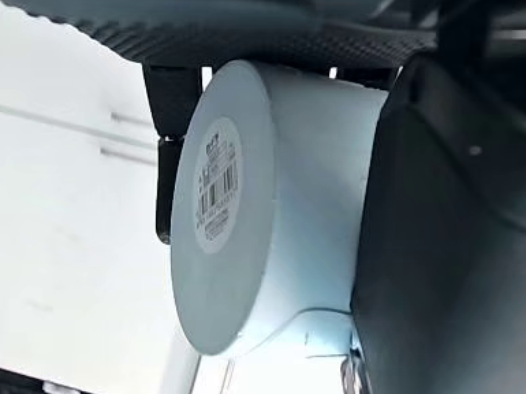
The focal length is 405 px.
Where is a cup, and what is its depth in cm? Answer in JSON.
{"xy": [276, 207], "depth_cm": 6.9}
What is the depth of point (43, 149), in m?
0.686
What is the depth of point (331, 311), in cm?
7.2
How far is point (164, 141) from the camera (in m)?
0.136
